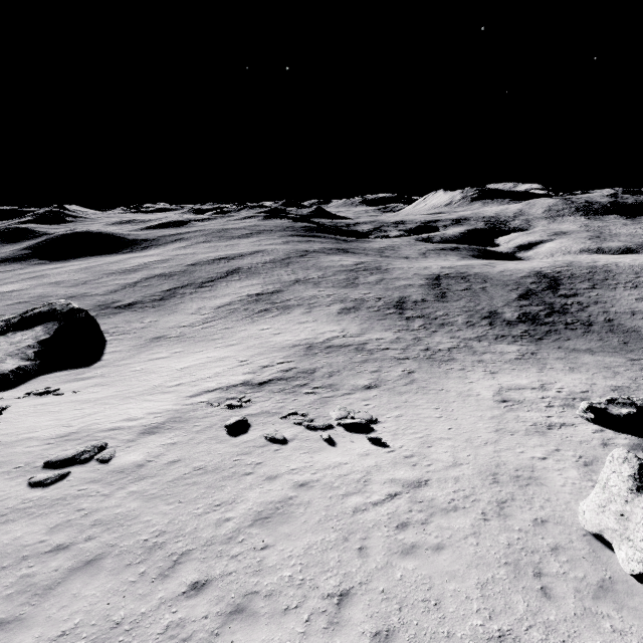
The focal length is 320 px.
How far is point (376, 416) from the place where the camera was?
16984 mm

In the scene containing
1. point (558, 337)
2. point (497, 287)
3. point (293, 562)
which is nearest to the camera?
point (293, 562)

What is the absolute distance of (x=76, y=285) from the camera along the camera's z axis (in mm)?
71438

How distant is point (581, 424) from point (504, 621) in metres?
13.8

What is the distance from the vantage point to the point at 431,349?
29859 mm

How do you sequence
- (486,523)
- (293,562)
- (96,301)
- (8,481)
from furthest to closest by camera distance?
(96,301)
(8,481)
(486,523)
(293,562)

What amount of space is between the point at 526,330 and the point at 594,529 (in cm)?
3319

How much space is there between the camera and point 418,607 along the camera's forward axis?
6.83 meters

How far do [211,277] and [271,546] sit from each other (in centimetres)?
6662

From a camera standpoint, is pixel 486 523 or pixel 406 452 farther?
pixel 406 452

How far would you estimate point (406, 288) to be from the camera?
52.5 metres

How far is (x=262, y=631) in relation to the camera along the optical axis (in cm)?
639

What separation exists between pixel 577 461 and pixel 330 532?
34.8 ft

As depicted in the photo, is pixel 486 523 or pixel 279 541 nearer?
pixel 279 541

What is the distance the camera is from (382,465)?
12.1 meters

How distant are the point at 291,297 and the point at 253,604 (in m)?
45.6

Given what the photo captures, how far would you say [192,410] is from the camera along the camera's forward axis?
17688 millimetres

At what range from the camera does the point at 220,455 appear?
12.9 m

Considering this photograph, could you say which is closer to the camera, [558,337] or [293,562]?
[293,562]

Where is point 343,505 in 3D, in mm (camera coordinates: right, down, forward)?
(663, 5658, 9867)

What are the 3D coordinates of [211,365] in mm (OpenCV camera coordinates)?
(-8977, 3566, 26234)

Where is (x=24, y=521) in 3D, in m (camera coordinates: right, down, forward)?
(-8.57, 5.79, 9.28)

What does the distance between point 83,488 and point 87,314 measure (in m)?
34.4
